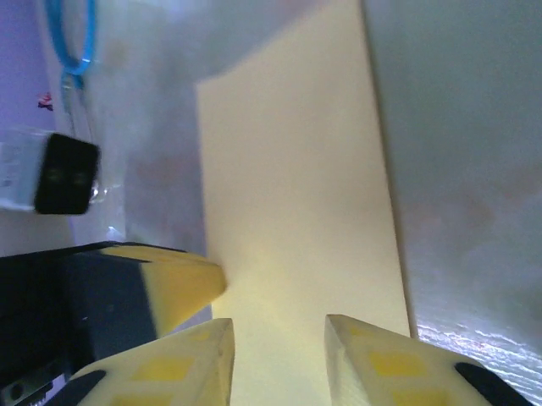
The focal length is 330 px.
> Is it the case that pixel (x=328, y=19) is closer to the camera than pixel (x=191, y=333)? Yes or no?
No.
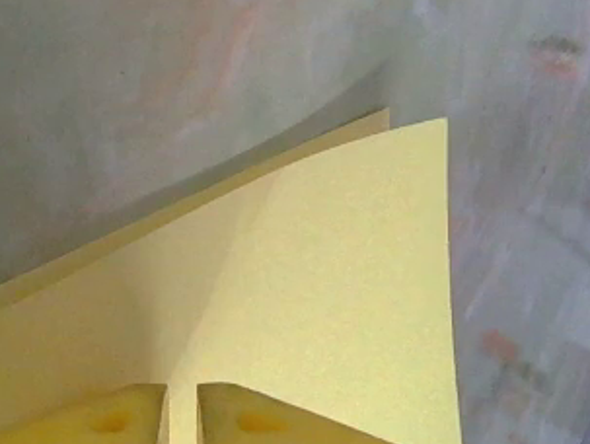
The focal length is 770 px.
> Is it the case that pixel (x=505, y=156) is closer to the camera than pixel (x=51, y=82)? Yes or no?
No.
